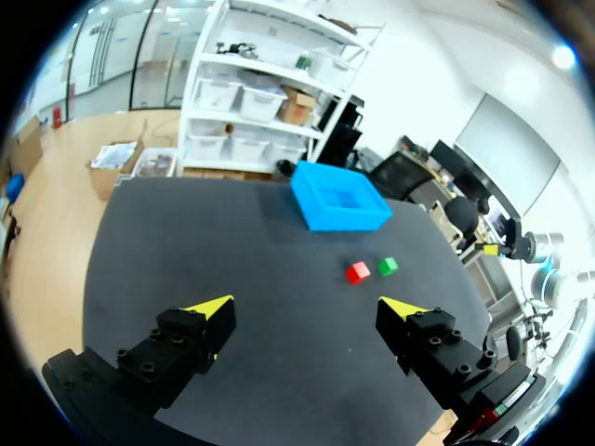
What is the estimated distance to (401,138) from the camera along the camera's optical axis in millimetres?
2314

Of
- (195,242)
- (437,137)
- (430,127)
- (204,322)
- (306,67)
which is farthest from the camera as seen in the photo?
(437,137)

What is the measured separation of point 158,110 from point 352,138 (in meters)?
2.829

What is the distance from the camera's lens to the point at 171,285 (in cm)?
21.2

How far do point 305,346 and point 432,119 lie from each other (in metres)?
3.217

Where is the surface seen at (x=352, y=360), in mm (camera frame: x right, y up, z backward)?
(74, -209, -252)

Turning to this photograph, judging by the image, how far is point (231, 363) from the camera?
0.609ft

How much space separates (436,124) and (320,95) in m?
1.993

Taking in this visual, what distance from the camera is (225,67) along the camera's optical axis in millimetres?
1139

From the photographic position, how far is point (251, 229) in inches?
13.62

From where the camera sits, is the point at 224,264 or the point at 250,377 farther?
the point at 224,264

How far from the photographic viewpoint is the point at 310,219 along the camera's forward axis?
411 millimetres

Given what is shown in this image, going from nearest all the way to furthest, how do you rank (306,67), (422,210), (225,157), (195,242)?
(195,242) < (422,210) < (306,67) < (225,157)

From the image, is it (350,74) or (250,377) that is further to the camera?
(350,74)

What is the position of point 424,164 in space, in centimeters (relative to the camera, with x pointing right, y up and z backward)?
(178.9, 94.5, -247.2)

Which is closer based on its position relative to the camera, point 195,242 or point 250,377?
point 250,377

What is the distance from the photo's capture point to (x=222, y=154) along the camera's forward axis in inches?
55.28

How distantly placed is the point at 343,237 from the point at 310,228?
8.6 cm

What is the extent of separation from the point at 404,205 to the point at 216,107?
4.286 feet

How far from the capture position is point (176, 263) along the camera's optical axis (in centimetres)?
23.6

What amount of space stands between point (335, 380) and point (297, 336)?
0.090 m

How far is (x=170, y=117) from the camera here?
1.877 meters

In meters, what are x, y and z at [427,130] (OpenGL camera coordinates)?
(1.835, 1.468, -2.292)
